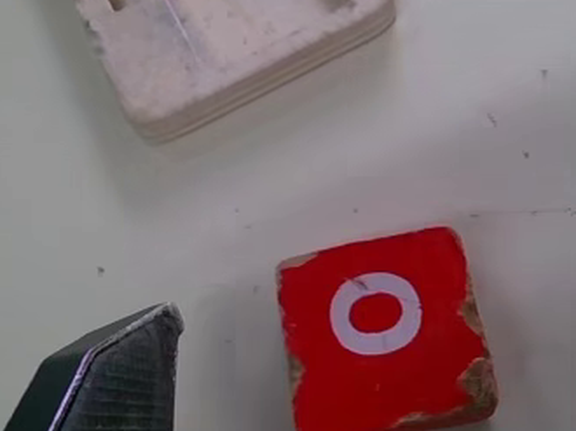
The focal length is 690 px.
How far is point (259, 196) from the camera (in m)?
0.134
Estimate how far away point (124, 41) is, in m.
0.137
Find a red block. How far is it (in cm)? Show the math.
Pixel: (379, 316)
Edge pixels: (288, 355), (478, 320)
Size in the image = √((478 - 288)² + (355 - 320)²) = 193 px
True size ≈ 3.0 cm
Depth = focal length · true size / size in the image = 690 · 3.0 / 193 = 10.7 cm
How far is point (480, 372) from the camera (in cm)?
10.1
